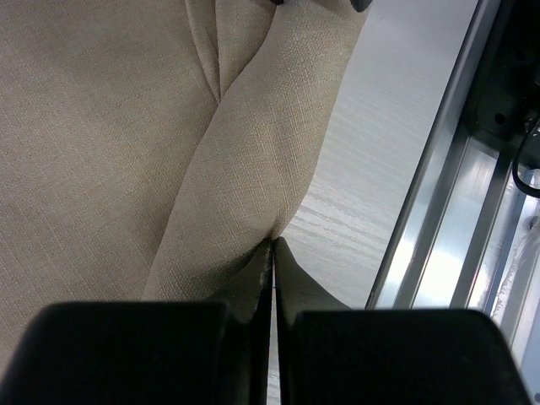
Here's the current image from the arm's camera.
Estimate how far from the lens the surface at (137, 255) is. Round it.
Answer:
approx. 14 centimetres
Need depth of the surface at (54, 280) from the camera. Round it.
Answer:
approx. 14 centimetres
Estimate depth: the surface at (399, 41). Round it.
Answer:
approx. 18 centimetres
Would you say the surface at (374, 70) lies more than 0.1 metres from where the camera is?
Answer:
yes
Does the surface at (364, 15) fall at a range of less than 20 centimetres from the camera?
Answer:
yes
